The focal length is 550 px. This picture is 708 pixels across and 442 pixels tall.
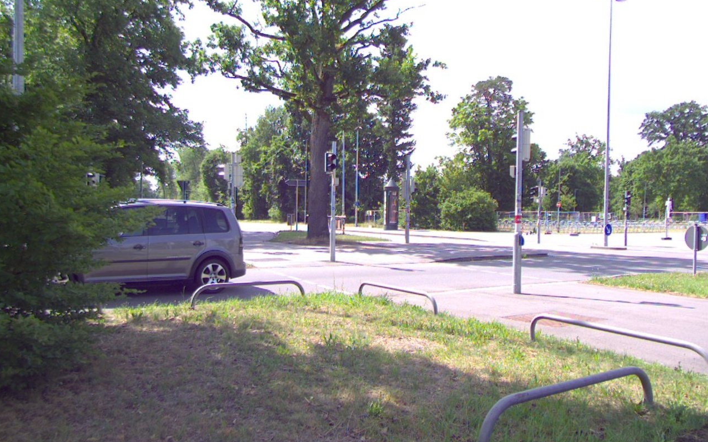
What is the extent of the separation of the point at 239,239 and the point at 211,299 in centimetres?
219

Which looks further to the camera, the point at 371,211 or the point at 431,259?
the point at 371,211

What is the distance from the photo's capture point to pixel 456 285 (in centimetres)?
1144

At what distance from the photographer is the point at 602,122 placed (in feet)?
93.1

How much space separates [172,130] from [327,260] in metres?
17.8

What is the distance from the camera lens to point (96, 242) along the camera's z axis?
3777mm

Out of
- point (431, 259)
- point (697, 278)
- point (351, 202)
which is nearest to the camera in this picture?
point (697, 278)

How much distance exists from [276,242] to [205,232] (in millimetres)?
13001

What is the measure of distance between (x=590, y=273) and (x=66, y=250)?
39.7 ft

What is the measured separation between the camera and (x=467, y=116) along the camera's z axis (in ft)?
263

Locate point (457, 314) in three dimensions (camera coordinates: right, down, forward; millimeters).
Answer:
(1449, 1279, 7833)

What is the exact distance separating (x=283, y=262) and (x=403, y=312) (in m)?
7.41

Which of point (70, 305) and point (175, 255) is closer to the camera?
point (70, 305)

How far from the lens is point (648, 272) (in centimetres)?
1341

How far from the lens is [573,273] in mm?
14093

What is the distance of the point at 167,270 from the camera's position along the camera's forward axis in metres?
9.55

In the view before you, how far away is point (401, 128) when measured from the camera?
70.6 m

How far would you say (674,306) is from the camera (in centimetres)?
909

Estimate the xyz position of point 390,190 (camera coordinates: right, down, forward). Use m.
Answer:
(3.72, -3.11, 57.99)

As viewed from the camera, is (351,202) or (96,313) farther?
(351,202)

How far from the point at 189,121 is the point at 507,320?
2825 cm

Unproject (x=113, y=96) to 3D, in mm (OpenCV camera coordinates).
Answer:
(-13098, -6541, 29037)

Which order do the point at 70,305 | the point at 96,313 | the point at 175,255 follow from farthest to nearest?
the point at 175,255 > the point at 96,313 > the point at 70,305
